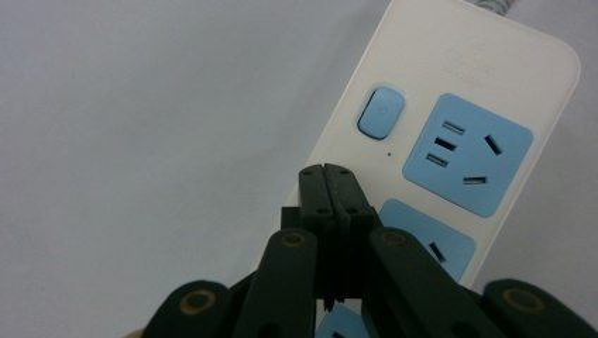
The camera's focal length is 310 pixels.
The small blue button at (x=382, y=109) — how wide is it in reality?
0.012 m.
How far would I have to move to get from the power strip at (x=457, y=93) to the small blue button at (x=382, y=109) in a straight line?
0.027 m.
length the small blue button at (x=382, y=109) please
0.018 m.
What's the range from the camera to the small blue button at (x=382, y=109)?
0.109 m.
